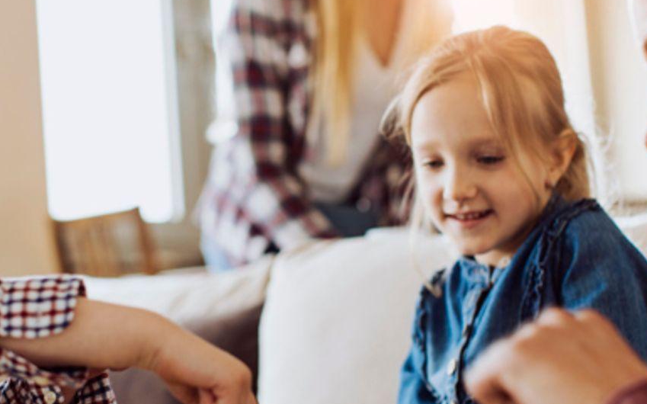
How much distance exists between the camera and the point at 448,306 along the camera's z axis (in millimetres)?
1897

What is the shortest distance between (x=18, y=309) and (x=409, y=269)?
1299mm

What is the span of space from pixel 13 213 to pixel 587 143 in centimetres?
227

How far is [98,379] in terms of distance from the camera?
1381 millimetres

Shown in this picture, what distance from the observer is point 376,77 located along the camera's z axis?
3094 millimetres

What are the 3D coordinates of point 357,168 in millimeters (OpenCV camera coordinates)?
(86, -83, 3119)

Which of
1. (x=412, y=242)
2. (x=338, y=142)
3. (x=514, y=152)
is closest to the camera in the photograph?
(x=514, y=152)

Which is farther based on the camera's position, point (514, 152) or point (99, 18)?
point (99, 18)

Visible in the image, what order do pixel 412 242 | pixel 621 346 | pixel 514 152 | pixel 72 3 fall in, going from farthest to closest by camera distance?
pixel 72 3 → pixel 412 242 → pixel 514 152 → pixel 621 346

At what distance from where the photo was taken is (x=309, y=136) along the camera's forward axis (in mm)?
3123

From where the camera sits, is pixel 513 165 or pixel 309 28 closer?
pixel 513 165

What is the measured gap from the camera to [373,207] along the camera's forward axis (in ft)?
10.4

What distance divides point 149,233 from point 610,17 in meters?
3.99

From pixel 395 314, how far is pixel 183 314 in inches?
22.2

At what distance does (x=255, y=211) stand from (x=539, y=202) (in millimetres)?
1379

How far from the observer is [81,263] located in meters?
3.91

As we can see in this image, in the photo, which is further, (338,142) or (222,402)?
(338,142)

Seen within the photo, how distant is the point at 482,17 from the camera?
624cm

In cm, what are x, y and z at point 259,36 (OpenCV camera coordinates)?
(-16, -41, 306)

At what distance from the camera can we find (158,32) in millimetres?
4895

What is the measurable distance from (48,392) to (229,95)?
11.1ft

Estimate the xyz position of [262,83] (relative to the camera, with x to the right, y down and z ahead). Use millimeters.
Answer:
(-154, -297, 3086)

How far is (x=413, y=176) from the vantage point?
297 cm
